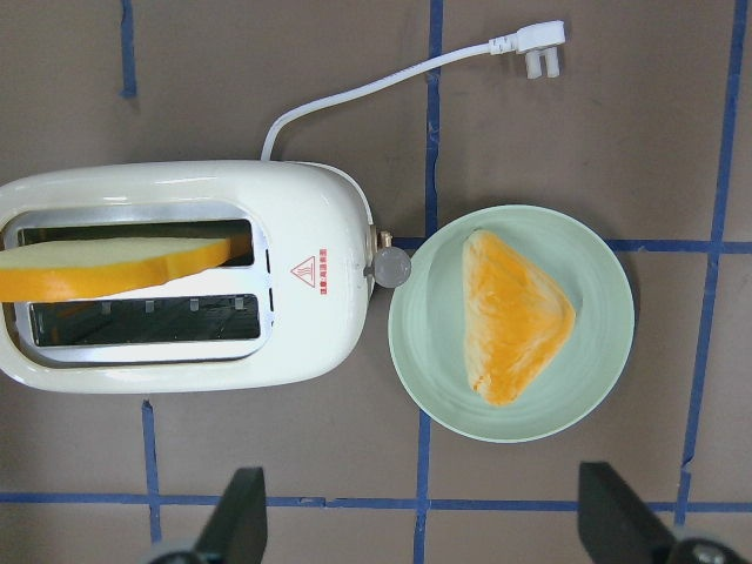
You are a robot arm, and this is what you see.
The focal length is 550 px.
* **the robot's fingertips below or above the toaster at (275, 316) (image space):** Below.
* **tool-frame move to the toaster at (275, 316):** 2.7 inches left / 0.9 inches up / 5.6 inches forward.
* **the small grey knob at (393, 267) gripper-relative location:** 0.2 inches left / 1.9 inches up / 6.3 inches forward.
